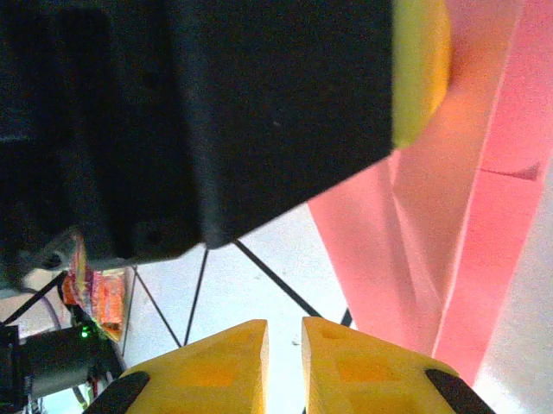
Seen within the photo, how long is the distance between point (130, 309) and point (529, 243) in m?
0.309

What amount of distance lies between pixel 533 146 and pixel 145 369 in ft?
0.335

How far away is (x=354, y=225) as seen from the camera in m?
0.124

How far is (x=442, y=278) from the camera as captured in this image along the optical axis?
0.330 feet

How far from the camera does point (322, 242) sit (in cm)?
13.6

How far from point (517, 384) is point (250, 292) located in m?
0.114

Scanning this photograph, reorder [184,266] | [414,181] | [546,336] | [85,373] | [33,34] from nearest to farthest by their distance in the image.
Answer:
[33,34] → [546,336] → [414,181] → [184,266] → [85,373]

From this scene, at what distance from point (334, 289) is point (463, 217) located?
0.055 metres

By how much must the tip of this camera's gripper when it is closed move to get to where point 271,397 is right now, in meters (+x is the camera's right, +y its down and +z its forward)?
(-0.004, 0.054, 0.068)

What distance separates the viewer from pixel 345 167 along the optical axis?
0.189 feet

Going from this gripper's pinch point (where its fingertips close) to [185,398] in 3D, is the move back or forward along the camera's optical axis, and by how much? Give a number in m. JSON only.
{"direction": "back", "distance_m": 0.036}

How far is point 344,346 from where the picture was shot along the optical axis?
0.072 meters

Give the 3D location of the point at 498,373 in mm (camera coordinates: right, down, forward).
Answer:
(59, 43, 90)

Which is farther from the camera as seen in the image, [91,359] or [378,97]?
[91,359]

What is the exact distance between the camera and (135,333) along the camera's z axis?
303mm

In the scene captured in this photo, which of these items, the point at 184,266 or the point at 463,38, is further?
the point at 184,266

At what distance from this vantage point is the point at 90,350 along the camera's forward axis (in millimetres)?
357

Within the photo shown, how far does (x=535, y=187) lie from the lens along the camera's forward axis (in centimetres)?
8.3

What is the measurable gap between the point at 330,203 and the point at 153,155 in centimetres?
8.8

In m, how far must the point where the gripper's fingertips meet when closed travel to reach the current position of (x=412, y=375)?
0.040

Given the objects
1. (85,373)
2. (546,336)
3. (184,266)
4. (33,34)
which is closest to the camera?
(33,34)

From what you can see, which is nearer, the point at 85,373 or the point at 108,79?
the point at 108,79

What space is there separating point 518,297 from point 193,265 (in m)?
0.174

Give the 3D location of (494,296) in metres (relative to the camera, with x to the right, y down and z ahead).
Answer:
(0.058, 0.023, 0.090)

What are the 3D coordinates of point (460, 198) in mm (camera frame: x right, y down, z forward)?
(53, -3, 96)

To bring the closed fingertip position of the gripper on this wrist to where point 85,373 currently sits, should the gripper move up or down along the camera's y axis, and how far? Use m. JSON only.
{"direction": "down", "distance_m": 0.135}

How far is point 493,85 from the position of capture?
90 mm
